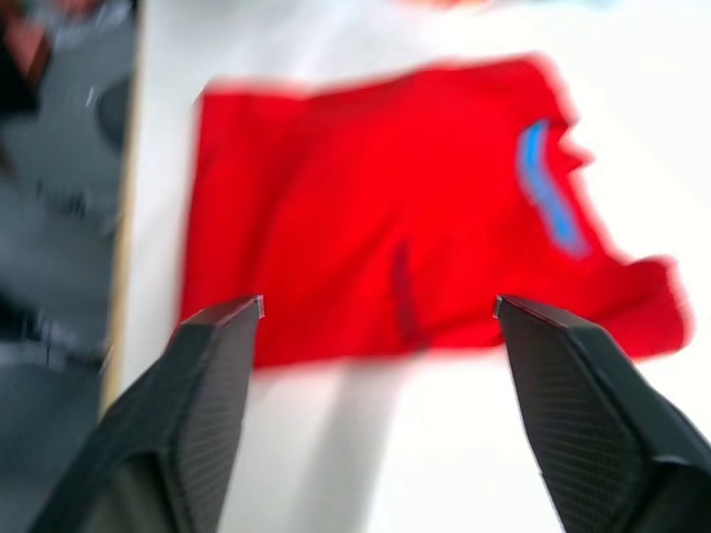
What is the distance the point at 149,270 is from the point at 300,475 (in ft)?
0.346

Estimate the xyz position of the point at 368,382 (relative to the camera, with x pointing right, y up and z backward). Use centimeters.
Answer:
(0.5, -4.6, -16.8)

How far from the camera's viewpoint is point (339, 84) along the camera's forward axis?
0.778ft

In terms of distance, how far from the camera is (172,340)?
0.075 meters

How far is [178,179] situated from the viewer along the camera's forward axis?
20.5 cm

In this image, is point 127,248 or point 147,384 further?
point 127,248

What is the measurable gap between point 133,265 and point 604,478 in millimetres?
184

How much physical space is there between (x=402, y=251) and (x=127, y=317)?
0.381 feet

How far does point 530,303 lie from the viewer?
0.094 meters

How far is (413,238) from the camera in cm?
18.4

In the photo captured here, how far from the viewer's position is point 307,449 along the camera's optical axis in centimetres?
16.0

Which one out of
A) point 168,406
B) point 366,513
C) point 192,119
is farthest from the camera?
point 192,119

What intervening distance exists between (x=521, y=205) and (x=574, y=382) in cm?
14.9

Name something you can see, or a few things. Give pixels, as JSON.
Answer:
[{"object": "t-shirt", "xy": [389, 267]}]

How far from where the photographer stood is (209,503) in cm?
6.6

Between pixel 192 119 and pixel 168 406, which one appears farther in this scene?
pixel 192 119

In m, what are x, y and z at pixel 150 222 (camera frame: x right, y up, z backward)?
(-0.092, 0.018, -0.194)

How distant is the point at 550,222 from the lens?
20.0 cm
